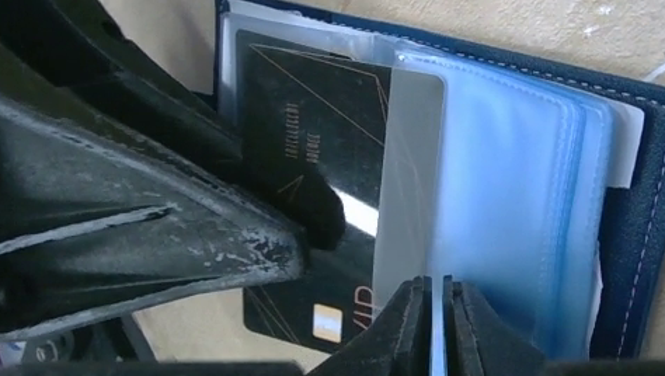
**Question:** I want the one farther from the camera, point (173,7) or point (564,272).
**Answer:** Point (173,7).

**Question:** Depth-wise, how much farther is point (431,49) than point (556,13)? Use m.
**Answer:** 0.023 meters.

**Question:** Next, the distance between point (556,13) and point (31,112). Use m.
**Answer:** 0.115 meters.

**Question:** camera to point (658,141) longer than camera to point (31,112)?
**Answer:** Nope.

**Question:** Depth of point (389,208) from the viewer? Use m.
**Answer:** 0.158 meters.

